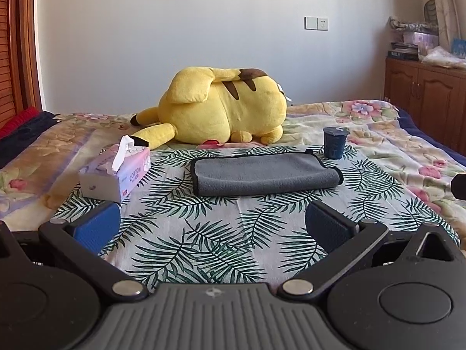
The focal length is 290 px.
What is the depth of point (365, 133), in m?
0.840
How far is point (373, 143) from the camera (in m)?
0.771
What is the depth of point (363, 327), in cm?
4.3
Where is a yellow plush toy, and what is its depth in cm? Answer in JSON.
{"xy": [206, 103], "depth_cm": 76.1}
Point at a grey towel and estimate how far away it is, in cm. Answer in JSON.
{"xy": [280, 173], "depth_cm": 54.2}
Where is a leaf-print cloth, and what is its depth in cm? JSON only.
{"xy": [174, 236], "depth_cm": 38.0}
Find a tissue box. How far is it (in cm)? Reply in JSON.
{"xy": [101, 185], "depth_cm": 45.5}
